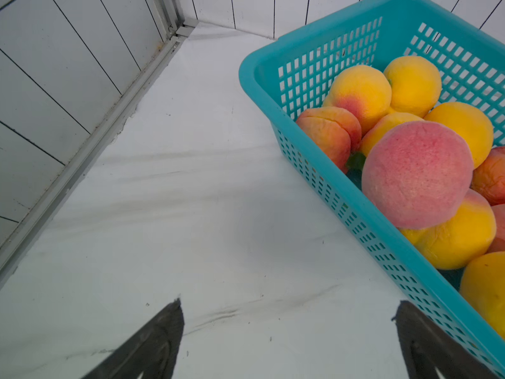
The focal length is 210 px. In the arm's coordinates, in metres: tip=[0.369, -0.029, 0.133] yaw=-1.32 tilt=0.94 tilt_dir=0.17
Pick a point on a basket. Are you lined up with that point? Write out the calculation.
Basket: at (318, 35)
Spot straight below the gripper: (271, 308)
Error right in the image ≈ 0.038 m
Error up in the image ≈ 0.235 m
Image right, in the arm's axes = (cos(yaw), sin(yaw)) = (cos(-1.32), sin(-1.32)) = (0.248, -0.969)
Image up, in the arm's axes = (-sin(yaw), cos(yaw)) = (0.969, 0.248)
Move = error right · image right + error up · image up = 0.038 · (0.248, -0.969) + 0.235 · (0.969, 0.248) = (0.237, 0.021) m
New position = tip + move = (0.369, -0.029) + (0.237, 0.021) = (0.606, -0.008) m
Length of the move = √(0.237² + 0.021²) = 0.238 m
Lined up (within 0.02 m)? 0.238 ≥ 0.02, so no
